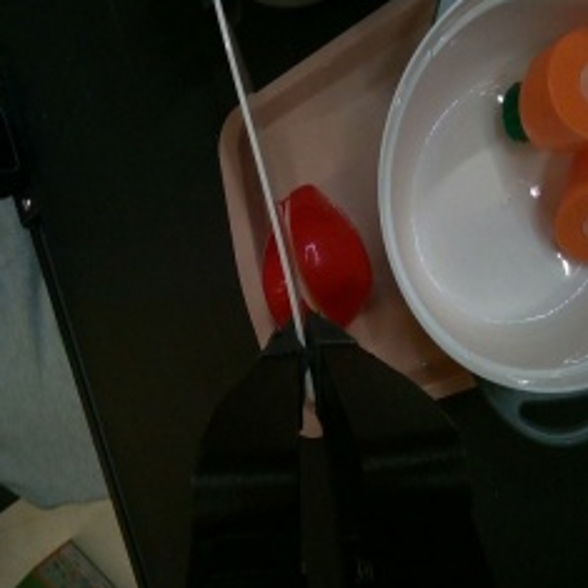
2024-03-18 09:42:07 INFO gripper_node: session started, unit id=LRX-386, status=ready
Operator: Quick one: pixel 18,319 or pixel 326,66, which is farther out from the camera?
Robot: pixel 18,319
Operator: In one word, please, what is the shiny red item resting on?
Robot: Board
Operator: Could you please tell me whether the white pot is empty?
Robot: No, there are orange pieces inside the white pot.
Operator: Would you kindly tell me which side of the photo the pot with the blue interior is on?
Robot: The pot is on the right side, but its interior is white rather than blue.
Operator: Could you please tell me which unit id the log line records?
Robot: The unit id is LRX-386.
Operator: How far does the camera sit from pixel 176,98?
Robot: 10.1 inches
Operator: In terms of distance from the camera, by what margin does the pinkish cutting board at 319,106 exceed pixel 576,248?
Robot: 1.8 inches
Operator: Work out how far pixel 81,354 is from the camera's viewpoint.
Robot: 11.1 inches
